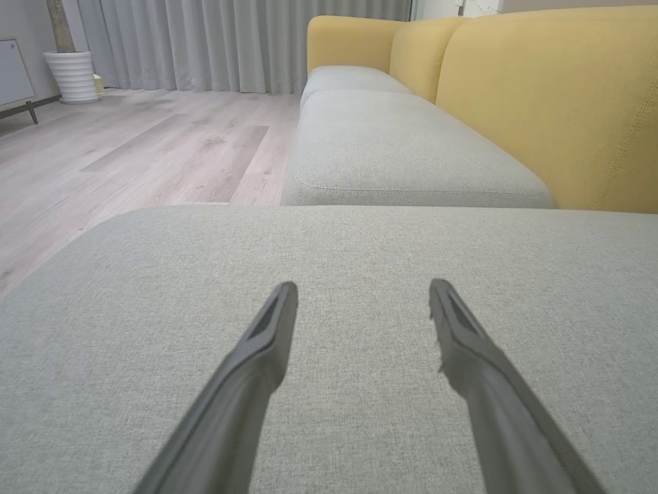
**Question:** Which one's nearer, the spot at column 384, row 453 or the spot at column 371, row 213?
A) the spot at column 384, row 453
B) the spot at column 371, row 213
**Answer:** A) the spot at column 384, row 453

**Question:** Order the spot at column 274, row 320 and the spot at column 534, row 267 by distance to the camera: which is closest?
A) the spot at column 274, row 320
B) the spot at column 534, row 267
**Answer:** A) the spot at column 274, row 320

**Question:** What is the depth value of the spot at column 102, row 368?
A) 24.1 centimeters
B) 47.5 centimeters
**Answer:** A) 24.1 centimeters

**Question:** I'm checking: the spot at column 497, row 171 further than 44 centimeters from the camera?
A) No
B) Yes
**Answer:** B) Yes

